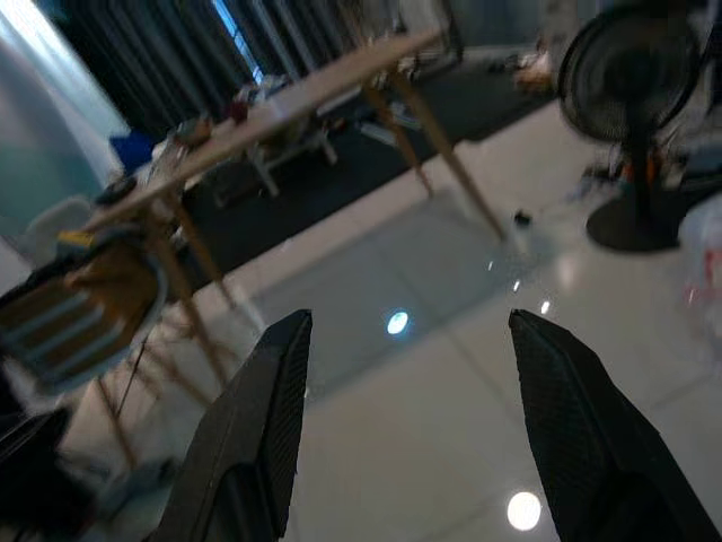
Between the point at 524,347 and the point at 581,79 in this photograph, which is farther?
the point at 581,79

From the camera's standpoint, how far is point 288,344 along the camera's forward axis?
0.09m

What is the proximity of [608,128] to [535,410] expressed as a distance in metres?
1.33

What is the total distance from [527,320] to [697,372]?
44.28 inches

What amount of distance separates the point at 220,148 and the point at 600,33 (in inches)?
40.55

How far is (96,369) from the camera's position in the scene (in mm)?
1247

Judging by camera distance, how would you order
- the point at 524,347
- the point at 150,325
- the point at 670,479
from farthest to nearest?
the point at 150,325 > the point at 524,347 > the point at 670,479

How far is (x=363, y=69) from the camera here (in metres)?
1.25

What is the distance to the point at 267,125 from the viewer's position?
1264 millimetres

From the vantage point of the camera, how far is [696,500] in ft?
0.22

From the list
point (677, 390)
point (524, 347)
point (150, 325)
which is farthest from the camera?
point (150, 325)

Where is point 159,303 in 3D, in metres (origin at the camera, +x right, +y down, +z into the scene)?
(-0.604, 0.120, 1.385)

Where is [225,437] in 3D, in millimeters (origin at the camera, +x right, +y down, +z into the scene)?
(-21, 27, 72)

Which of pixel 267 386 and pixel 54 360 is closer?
pixel 267 386

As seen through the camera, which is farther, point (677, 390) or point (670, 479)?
point (677, 390)

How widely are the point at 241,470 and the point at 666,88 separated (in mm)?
1352

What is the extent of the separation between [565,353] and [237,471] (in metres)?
0.06

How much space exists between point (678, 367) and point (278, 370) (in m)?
1.17

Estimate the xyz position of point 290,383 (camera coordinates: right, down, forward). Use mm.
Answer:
(-13, 22, 85)

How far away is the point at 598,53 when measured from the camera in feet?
3.80

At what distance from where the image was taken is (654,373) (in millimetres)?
1011

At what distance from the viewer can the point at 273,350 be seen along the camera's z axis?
90mm

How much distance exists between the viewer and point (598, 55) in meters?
1.16
